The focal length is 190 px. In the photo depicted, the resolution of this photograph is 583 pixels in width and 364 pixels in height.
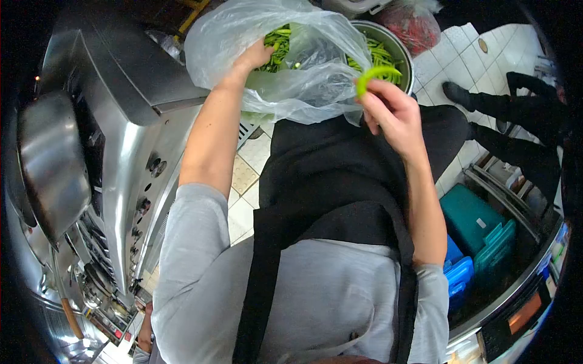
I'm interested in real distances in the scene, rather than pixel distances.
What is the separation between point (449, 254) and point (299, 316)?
0.887 metres

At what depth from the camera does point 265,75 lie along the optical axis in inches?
15.05

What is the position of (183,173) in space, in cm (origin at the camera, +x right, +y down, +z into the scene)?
(-15.4, -1.0, 23.2)

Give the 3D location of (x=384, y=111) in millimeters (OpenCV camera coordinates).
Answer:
(121, -92, 214)

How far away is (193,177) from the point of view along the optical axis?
9.08 inches

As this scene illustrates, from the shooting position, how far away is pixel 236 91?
0.292 meters

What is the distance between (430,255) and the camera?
25.0cm

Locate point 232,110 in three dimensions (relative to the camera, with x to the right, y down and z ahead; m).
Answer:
(-0.101, -0.117, 0.281)

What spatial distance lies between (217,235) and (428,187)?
31.6 centimetres

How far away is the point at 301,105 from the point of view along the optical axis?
0.990ft

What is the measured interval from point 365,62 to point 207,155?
0.313 m

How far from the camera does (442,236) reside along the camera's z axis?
0.245m

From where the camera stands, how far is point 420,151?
8.94 inches

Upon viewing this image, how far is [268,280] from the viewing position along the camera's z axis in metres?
0.149

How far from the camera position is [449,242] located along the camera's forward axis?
650 mm
